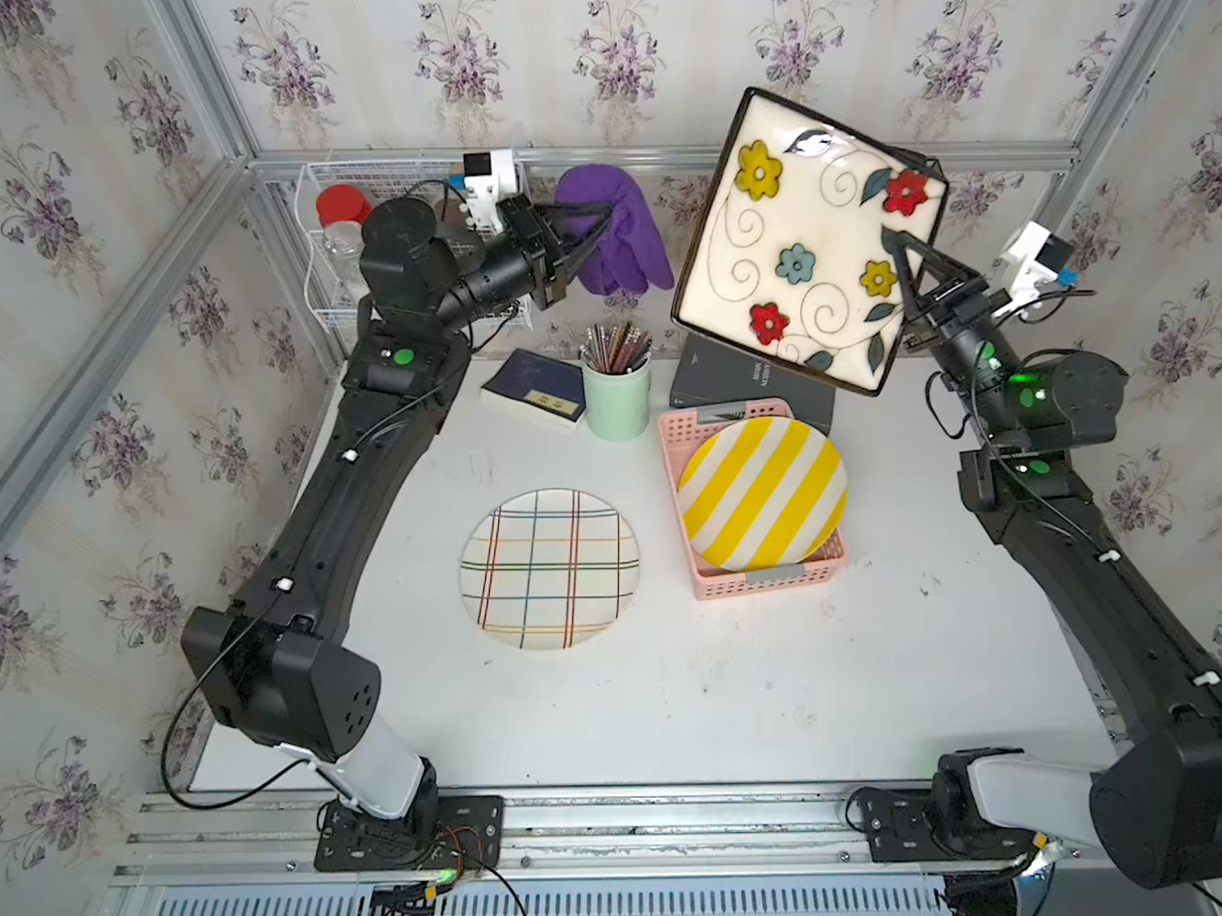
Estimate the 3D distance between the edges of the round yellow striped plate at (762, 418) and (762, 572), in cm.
24.2
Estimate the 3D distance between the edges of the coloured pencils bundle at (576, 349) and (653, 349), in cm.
11.9
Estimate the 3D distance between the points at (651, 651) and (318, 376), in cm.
78.2
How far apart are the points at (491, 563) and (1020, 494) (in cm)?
68.2
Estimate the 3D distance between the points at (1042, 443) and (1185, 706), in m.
0.20
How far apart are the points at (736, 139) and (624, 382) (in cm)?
49.0
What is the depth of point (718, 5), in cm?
84.6
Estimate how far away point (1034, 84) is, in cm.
91.3
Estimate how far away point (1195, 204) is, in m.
0.81
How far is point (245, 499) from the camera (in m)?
0.99
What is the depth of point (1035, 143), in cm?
97.1
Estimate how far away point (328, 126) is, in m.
0.95
